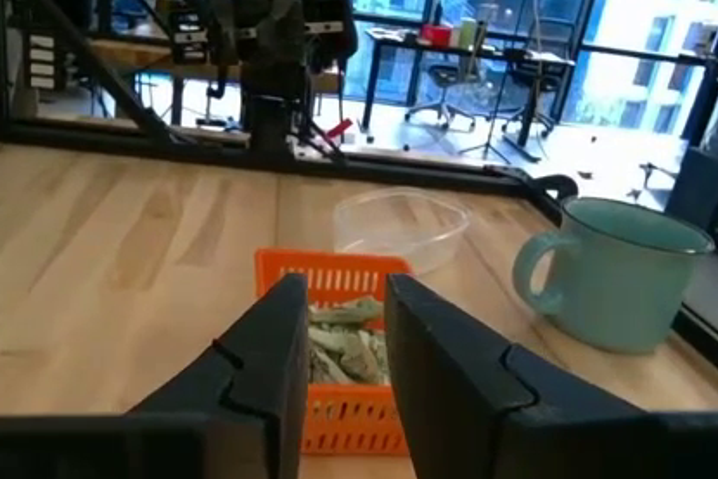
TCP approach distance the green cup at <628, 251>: 0.276m.
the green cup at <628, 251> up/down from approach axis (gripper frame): 0.118m down.
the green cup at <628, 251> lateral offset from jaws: 0.225m right.
